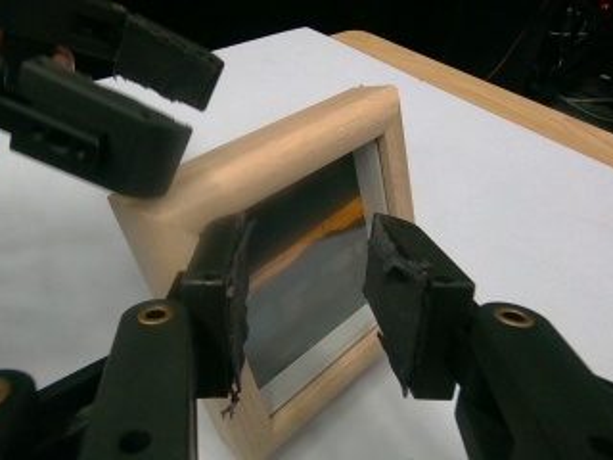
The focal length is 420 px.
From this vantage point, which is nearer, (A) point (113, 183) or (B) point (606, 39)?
(A) point (113, 183)

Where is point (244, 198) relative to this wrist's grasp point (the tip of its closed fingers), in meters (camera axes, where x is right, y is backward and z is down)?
(-0.018, -0.020, -0.017)

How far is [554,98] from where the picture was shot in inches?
65.77

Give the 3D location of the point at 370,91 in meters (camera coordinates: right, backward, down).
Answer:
(0.025, -0.169, -0.056)

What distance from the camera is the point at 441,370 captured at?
0.248 ft

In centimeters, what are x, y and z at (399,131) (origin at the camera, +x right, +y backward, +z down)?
(3.8, -17.5, -4.1)

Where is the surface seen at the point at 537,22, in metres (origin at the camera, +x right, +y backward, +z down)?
(0.661, -1.260, -0.600)

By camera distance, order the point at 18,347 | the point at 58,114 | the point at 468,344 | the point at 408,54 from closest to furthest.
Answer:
1. the point at 468,344
2. the point at 58,114
3. the point at 18,347
4. the point at 408,54

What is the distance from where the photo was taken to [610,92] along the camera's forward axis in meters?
1.721

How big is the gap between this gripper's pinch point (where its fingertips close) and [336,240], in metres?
0.065

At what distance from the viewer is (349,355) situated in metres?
0.187

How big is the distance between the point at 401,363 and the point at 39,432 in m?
0.061

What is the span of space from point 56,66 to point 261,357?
0.395ft

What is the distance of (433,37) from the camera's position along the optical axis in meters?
1.465

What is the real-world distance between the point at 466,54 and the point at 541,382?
1.558 metres

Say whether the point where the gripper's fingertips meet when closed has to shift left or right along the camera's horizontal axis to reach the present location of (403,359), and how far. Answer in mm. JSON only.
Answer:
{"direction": "right", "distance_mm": 20}

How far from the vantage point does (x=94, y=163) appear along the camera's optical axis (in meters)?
0.098

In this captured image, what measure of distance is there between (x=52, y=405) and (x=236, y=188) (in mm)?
81

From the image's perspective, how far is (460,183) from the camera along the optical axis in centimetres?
32.8

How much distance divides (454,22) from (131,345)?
1.583 metres

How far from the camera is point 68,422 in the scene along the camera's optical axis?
6.1 centimetres

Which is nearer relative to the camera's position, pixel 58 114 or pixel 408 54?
pixel 58 114

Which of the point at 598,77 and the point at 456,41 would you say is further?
the point at 598,77

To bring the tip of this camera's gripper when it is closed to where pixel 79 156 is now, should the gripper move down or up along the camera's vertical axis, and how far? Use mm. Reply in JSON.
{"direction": "up", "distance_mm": 24}

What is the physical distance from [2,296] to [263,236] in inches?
7.18

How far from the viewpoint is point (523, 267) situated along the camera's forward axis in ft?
0.884

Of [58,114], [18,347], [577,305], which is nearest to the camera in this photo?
[58,114]
